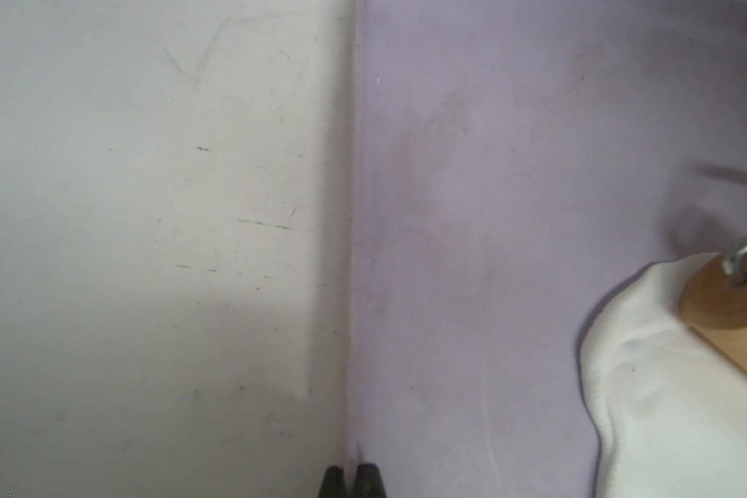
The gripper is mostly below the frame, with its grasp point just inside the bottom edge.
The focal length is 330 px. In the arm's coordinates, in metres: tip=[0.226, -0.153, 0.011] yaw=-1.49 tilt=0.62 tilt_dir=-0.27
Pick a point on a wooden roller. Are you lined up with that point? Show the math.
Wooden roller: pixel (711, 304)
Going straight down, the gripper lands at: (343, 476)
Gap right in the picture ≈ 0.122 m
Gap up in the picture ≈ 0.047 m
Picture right, in the arm's axes = (cos(yaw), sin(yaw)) = (cos(-1.49), sin(-1.49)) = (0.081, -0.997)
Picture up, in the arm's axes = (-sin(yaw), cos(yaw)) = (0.997, 0.081)
Move = gap right · picture right + gap up · picture up = 0.122 · (0.081, -0.997) + 0.047 · (0.997, 0.081) = (0.057, -0.118) m
Target = tip + move = (0.226, -0.153) + (0.057, -0.118) = (0.283, -0.271) m
Distance to move = √(0.057² + (-0.118)²) = 0.131 m
Lined up (within 0.02 m)? 0.131 ≥ 0.02, so no
